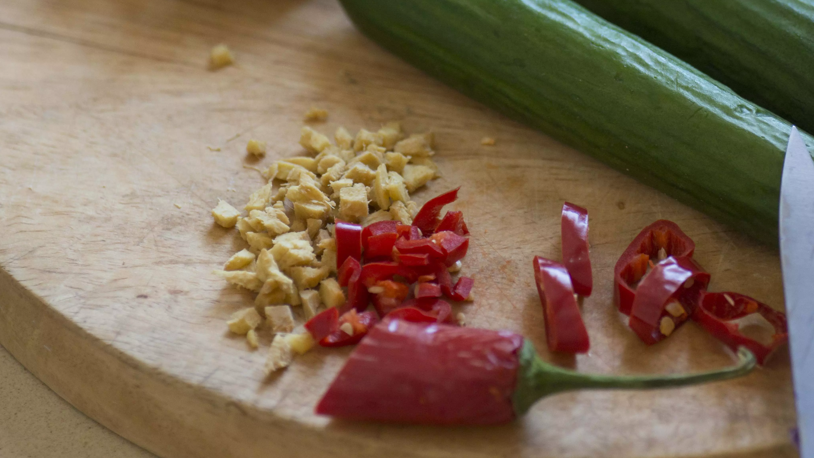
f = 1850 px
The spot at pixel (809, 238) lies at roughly 14.3 in from the camera.
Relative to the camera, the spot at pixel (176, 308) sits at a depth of 14.8 in.
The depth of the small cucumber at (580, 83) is 15.4 in.
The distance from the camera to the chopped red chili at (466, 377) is 13.7 in.
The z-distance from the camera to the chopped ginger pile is 15.3 in.
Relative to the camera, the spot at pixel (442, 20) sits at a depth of 16.1 in.
